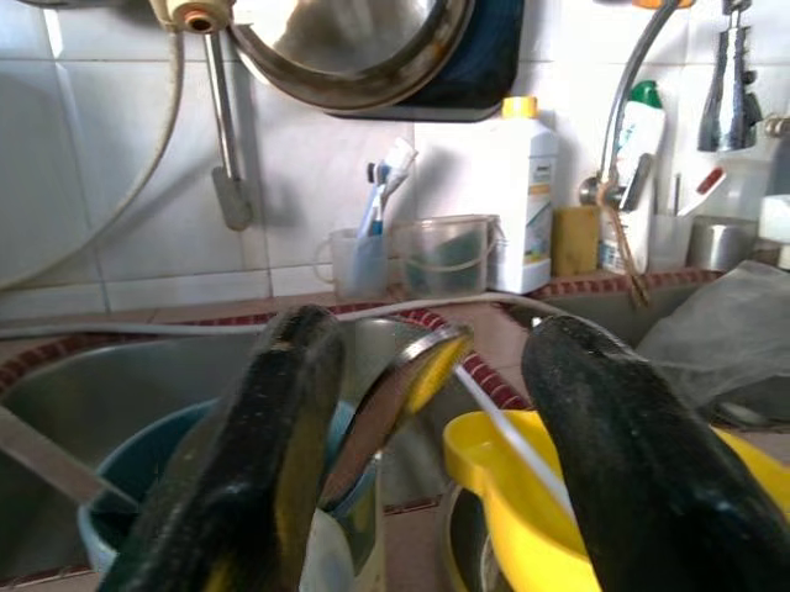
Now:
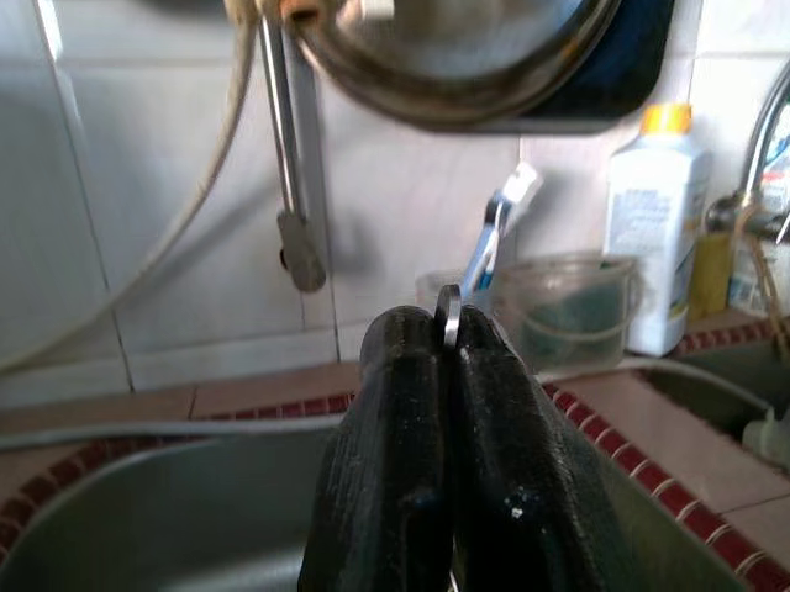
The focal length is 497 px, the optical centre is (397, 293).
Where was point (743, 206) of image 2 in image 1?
[603, 182]
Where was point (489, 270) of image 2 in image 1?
[378, 220]
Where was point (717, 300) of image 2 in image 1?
[588, 261]
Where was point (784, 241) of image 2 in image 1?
[625, 208]
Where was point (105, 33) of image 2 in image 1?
[92, 39]
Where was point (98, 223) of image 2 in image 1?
[83, 178]
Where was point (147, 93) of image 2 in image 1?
[122, 82]
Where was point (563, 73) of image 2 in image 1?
[431, 71]
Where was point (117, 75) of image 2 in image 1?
[100, 69]
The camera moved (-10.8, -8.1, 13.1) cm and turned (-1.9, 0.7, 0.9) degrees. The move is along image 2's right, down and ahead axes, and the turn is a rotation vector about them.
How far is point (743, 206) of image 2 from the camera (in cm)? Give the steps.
Same point in image 1: (603, 182)
Lens distortion: small
Without the rotation = (603, 182) rotated by (1.9, -0.7, -0.9) degrees = (596, 162)
Disparity in x = 596 - 743 = -147 px
Pixels from centre = 596 - 397 = 199 px
Depth = (focal length * move right - pixels from centre * move ahead) / disparity = (497 * (-10.8) - 199 * 13.1) / (-147) = (-5367.6 - 2606.9) / (-147) = -7974.5 / (-147) = 54.2 cm
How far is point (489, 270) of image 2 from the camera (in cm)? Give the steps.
Same point in image 1: (378, 220)
Lens distortion: small
Without the rotation = (378, 220) rotated by (1.9, -0.7, -0.9) degrees = (371, 203)
Disparity in x = 371 - 489 = -118 px
Pixels from centre = 371 - 397 = -26 px
Depth = (focal length * move right - pixels from centre * move ahead) / disparity = (497 * (-10.8) - (-26) * 13.1) / (-118) = (-5367.6 - (-340.6)) / (-118) = -5027 / (-118) = 42.6 cm
